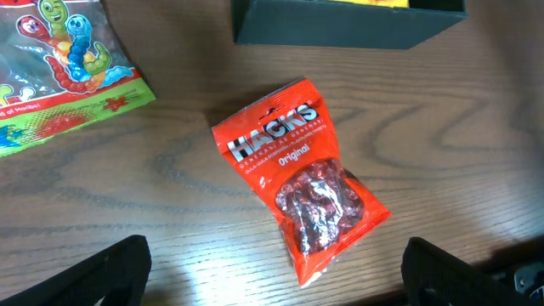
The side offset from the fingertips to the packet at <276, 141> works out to 0.3cm to the right.
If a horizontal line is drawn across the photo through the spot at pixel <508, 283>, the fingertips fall above it.
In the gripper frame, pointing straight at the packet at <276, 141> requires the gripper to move down.
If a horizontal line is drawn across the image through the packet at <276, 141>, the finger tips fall below it.
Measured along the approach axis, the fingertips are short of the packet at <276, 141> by 15.1cm.
